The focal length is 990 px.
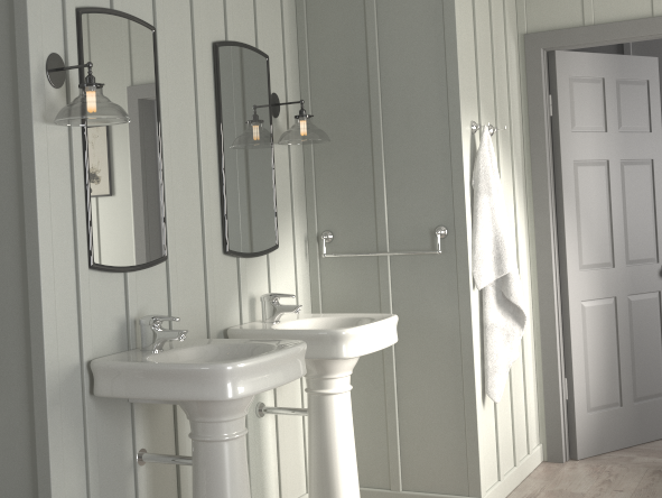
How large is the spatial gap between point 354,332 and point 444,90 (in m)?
1.20

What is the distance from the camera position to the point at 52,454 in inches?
117

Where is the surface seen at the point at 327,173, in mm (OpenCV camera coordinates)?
(-16, -344, 4487)

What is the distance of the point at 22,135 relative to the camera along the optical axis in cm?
295

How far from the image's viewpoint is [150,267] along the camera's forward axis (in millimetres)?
3429

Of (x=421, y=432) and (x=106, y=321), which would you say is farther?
(x=421, y=432)

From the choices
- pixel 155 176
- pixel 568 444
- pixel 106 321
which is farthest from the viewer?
pixel 568 444

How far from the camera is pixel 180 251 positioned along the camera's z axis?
362 centimetres

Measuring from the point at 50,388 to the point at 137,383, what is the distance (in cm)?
26

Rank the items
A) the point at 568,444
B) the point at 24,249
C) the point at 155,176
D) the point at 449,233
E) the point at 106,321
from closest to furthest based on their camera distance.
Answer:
the point at 24,249 → the point at 106,321 → the point at 155,176 → the point at 449,233 → the point at 568,444

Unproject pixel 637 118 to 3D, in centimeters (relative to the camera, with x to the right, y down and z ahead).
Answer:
(168, -71, 542)

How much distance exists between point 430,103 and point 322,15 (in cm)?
67

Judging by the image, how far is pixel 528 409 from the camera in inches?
194

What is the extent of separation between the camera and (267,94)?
13.8 ft

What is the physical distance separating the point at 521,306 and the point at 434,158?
74 cm

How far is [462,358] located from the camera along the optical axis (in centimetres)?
425

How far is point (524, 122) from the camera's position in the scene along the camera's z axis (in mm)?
5105

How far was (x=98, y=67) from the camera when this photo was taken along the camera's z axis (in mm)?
3198

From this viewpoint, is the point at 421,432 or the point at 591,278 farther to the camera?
the point at 591,278

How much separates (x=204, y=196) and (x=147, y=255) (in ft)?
1.42

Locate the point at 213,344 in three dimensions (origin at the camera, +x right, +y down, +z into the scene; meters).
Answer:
(-0.41, 0.33, 3.44)

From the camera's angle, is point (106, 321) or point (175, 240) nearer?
point (106, 321)

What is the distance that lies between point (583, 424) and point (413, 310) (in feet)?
4.57
